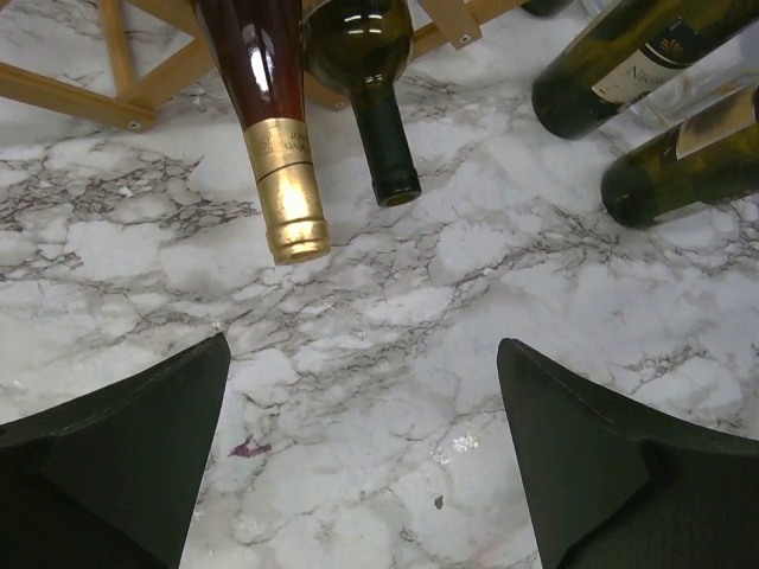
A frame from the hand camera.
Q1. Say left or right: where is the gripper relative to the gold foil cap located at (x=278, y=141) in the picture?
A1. right

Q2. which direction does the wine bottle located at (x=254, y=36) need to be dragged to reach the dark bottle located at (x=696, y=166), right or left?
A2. right

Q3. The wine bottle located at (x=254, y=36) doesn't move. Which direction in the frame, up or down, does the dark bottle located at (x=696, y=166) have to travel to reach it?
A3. up

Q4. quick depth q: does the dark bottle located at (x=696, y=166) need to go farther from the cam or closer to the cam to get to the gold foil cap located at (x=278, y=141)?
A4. closer

